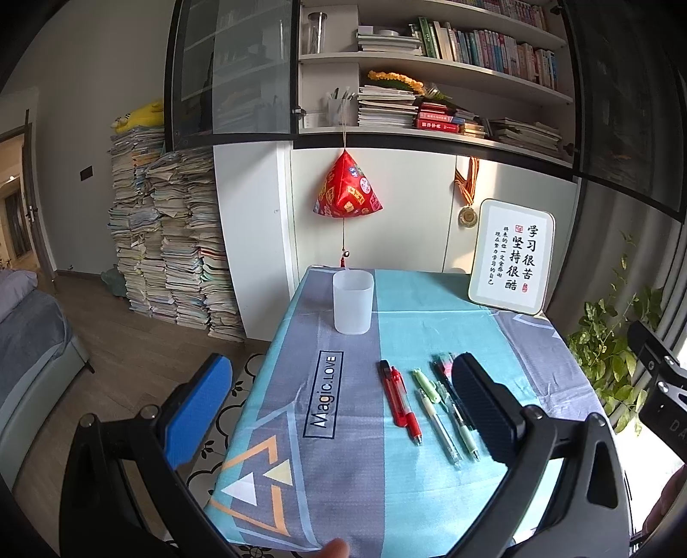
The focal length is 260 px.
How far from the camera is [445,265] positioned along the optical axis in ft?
2.878

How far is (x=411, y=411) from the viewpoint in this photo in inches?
12.29

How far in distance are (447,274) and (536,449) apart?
25.76 inches

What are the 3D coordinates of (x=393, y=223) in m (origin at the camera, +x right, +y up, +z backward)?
(0.156, 0.184, -0.827)

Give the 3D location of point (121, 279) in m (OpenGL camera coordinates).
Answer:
(-1.444, 0.005, -1.245)

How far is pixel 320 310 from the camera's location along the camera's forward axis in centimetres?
52.2

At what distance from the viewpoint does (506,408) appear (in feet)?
0.213

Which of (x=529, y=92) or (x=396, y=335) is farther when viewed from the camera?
(x=529, y=92)

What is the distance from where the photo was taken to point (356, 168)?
2.295ft

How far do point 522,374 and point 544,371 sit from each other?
52 mm

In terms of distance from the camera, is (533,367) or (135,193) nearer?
(533,367)

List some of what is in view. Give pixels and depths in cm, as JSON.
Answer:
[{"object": "bench cloth", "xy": [429, 493], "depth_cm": 21.1}]

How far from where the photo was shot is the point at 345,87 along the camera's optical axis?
0.705 metres

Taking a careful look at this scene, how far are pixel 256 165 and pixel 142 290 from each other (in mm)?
1086

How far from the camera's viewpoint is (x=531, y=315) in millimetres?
486

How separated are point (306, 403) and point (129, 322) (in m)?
1.552

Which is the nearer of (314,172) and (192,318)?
(314,172)

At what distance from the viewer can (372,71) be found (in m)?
0.723
